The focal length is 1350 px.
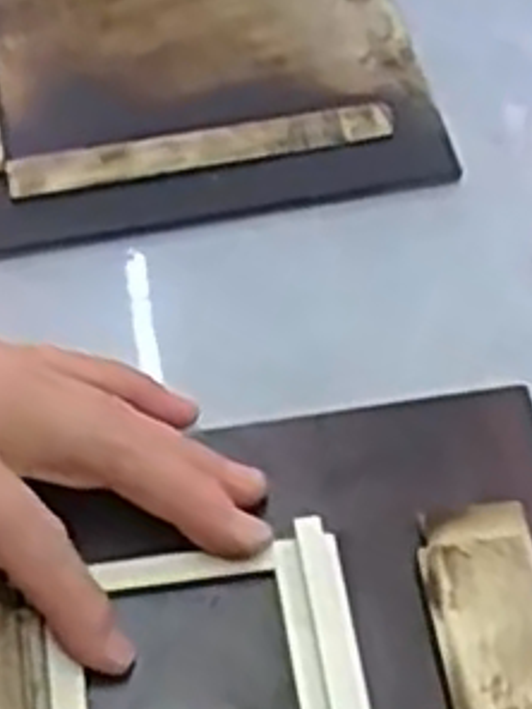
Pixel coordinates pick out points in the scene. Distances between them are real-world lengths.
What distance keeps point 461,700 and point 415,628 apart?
0.024 m

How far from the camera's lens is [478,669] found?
14.63 inches

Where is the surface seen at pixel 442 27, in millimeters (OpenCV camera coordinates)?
(69, -128, 540)

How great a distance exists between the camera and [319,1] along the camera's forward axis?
1.724ft

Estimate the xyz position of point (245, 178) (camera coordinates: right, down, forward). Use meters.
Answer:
(-0.007, -0.062, 0.482)

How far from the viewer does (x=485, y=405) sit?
43.2 cm

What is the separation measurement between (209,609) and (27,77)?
0.737 ft

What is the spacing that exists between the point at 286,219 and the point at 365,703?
0.575 ft

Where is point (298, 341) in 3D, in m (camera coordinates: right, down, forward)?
(0.010, -0.004, 0.440)

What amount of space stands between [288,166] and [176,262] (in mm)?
60

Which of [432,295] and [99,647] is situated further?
[432,295]

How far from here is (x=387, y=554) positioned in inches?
15.55

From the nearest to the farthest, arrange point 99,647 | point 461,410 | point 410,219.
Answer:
1. point 99,647
2. point 461,410
3. point 410,219

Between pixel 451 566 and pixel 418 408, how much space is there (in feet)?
0.196

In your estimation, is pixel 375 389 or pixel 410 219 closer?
pixel 375 389

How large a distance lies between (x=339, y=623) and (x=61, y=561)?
0.265ft

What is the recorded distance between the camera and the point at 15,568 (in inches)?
14.21

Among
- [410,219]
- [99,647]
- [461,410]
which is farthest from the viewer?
[410,219]

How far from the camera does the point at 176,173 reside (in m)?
0.482

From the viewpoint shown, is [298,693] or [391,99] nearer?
[298,693]

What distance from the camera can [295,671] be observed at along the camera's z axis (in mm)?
376

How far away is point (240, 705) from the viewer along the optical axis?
374 mm

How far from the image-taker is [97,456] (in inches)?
14.84
